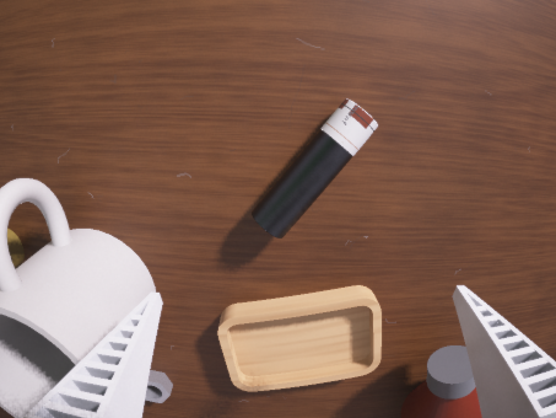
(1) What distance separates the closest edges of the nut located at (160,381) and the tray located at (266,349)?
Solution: 1.7 in
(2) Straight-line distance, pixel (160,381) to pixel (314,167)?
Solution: 6.1 in
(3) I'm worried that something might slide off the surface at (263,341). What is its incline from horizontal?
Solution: 0°
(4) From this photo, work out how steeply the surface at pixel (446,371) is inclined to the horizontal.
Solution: 90°
